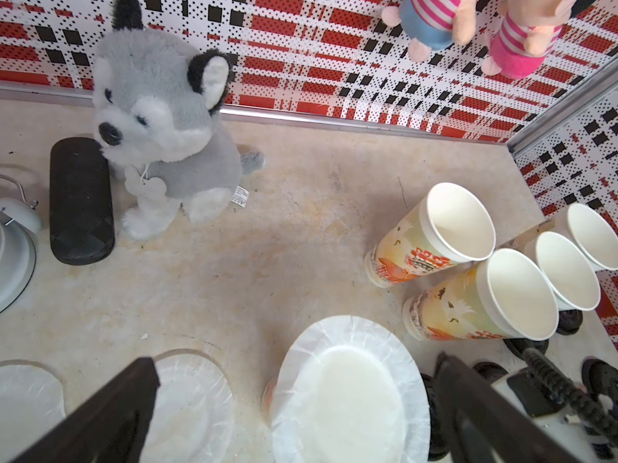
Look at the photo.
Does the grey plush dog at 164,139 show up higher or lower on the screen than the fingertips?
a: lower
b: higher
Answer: b
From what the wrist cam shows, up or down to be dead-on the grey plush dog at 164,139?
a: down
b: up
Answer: b
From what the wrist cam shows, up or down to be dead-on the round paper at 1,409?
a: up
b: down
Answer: b
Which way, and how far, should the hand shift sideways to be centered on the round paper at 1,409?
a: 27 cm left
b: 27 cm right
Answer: a
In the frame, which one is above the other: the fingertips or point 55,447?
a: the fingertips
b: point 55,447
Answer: a
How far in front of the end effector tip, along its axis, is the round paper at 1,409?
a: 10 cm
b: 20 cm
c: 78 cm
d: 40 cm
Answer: a
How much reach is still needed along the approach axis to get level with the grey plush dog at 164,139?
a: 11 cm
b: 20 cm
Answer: b
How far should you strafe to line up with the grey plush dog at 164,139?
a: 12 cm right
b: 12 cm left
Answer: b
